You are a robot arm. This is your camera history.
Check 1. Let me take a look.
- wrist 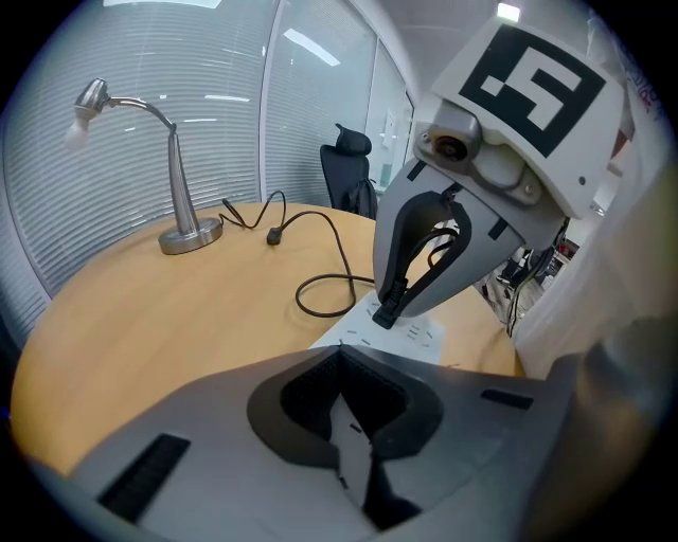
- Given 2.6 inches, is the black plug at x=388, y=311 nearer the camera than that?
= no
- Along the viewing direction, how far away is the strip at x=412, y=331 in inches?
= 5.0
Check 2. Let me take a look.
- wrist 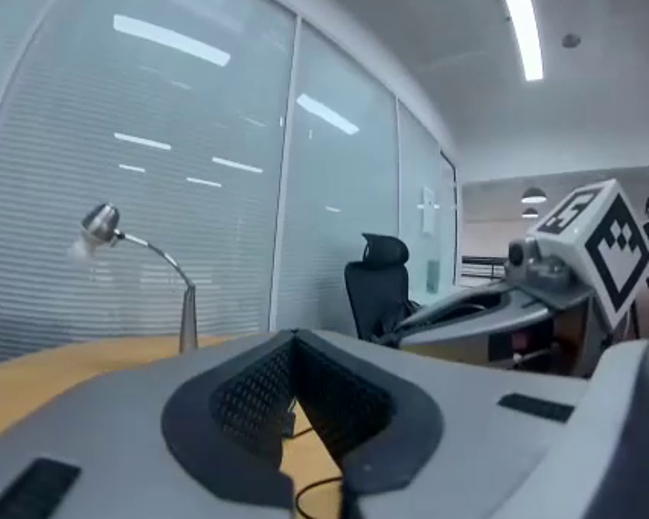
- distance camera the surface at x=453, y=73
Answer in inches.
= 81.8
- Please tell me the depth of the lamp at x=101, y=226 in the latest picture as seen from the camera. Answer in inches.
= 10.4
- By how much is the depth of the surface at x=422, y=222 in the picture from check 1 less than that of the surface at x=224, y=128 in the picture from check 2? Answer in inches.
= 23.9
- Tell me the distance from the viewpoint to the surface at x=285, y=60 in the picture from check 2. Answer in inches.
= 34.0
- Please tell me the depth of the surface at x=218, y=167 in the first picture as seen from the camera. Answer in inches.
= 20.6
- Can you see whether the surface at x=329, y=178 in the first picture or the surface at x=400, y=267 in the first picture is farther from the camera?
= surface at x=329, y=178 in the first picture
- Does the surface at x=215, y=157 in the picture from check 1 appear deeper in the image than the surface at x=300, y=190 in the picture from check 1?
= no
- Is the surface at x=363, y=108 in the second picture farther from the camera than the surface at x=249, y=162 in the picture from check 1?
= yes
